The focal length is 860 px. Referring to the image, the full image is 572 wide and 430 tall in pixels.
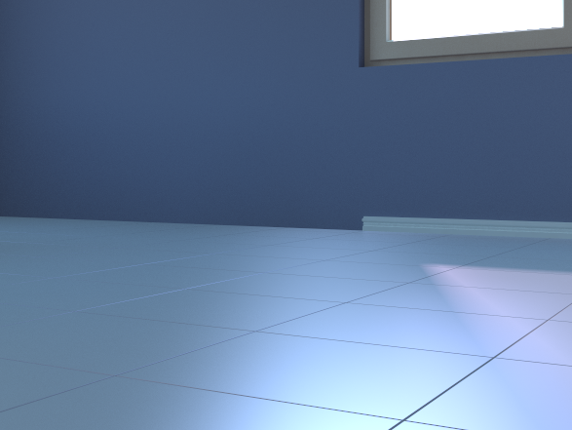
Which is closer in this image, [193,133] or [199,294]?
[199,294]

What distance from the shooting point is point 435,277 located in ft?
7.04

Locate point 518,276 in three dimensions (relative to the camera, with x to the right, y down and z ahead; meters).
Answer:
(0.58, 0.15, 2.17)

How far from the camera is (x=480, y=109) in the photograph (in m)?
3.52

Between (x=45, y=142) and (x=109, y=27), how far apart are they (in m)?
0.74

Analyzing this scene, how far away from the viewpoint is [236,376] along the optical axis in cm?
111

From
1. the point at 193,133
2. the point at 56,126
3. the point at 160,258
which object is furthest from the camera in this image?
the point at 56,126

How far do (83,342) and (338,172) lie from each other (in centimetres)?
260

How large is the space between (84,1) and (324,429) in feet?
13.1

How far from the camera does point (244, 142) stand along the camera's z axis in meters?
4.06

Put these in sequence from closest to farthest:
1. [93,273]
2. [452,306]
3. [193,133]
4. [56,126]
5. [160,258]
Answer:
[452,306]
[93,273]
[160,258]
[193,133]
[56,126]

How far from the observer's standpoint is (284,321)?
1.51 meters

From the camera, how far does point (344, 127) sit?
12.5ft

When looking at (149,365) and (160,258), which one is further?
(160,258)

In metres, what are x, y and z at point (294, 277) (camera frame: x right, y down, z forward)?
(0.02, 0.15, 2.13)

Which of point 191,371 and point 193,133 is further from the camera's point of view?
point 193,133

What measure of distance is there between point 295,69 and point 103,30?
3.82 ft

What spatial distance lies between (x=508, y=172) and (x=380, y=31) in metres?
0.83

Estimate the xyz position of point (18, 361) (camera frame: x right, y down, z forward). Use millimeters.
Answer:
(-368, 200, 1190)

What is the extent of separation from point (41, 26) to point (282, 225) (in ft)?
6.00

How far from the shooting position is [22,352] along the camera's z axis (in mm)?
1245

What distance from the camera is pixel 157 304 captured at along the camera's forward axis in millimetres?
1692

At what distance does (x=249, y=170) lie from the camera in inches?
159
